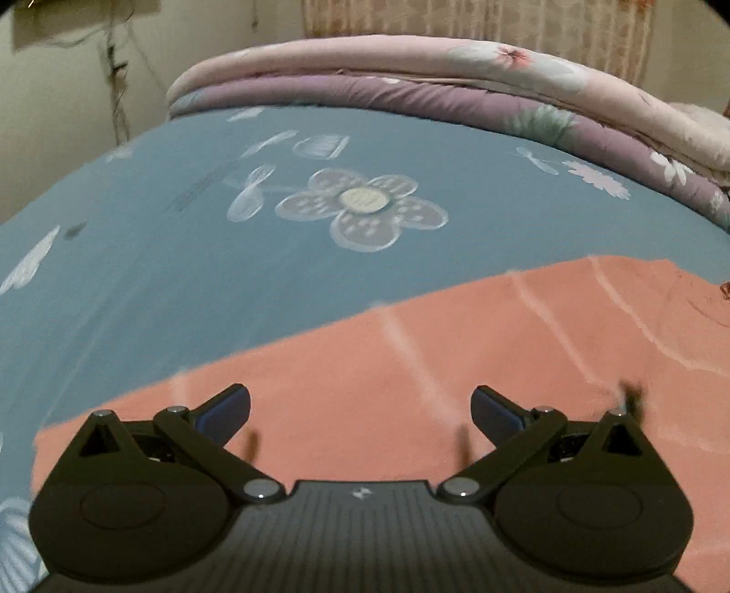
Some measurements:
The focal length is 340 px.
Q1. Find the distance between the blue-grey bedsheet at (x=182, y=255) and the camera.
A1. 280mm

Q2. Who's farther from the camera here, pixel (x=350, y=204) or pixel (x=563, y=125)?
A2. pixel (x=563, y=125)

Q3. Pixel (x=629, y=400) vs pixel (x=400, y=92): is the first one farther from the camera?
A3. no

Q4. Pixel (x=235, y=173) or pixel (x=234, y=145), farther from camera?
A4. pixel (x=234, y=145)

